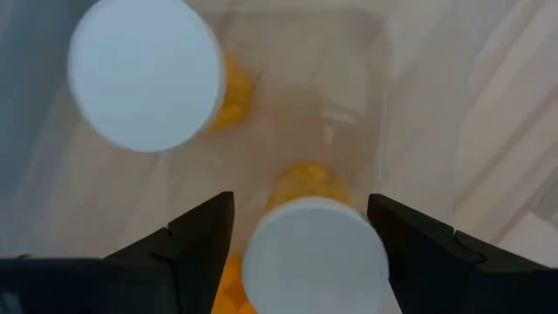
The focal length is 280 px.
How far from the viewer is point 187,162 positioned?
0.506 ft

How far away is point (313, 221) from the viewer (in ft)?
0.243

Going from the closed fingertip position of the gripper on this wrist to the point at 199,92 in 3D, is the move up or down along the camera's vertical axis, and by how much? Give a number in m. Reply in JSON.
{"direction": "up", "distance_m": 0.038}

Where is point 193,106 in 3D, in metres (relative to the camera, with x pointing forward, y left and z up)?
(0.078, 0.024, 0.015)

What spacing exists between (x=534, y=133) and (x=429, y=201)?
2.40 inches

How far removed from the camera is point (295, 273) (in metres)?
0.076

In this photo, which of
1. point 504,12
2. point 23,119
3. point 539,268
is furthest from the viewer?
point 23,119

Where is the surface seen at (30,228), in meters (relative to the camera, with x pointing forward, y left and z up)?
(0.167, 0.150, -0.041)

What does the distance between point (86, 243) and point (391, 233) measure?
0.564 ft

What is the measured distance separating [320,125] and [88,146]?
129 millimetres

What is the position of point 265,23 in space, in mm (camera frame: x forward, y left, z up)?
(139, 8, 67)

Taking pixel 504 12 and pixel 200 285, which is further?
pixel 504 12

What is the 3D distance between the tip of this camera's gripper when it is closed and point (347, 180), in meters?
0.049

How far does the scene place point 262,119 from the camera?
0.485ft

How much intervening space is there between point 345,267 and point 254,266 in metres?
0.025

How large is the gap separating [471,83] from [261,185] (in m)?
0.118

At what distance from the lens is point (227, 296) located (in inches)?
6.37

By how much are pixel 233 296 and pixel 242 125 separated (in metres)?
0.098

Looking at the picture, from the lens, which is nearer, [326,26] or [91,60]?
[91,60]

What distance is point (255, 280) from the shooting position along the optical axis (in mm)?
77

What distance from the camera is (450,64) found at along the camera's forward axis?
0.452 feet

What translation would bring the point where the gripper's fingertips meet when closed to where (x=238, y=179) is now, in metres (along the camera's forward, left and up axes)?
(0.045, 0.033, 0.009)

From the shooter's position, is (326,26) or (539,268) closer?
(539,268)

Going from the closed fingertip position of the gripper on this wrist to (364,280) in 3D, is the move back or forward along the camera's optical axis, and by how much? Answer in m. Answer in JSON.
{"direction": "back", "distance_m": 0.033}

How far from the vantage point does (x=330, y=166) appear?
0.150 metres

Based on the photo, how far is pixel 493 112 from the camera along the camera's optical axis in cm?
14.0

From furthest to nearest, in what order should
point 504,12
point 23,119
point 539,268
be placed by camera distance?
point 23,119 > point 504,12 > point 539,268
